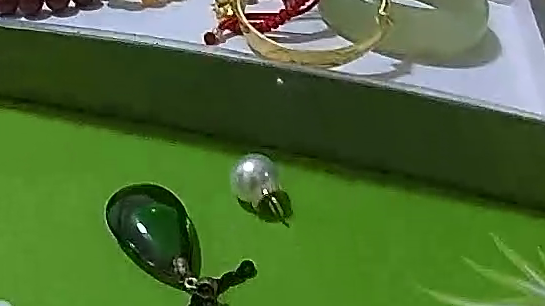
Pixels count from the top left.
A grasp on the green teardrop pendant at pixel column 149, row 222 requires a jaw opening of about 1.9 centimeters.
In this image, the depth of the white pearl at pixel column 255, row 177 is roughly 16.4 centimeters.
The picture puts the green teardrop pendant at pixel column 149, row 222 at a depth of 15.7 centimeters.
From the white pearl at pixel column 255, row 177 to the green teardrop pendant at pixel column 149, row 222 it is 3.1 centimeters.
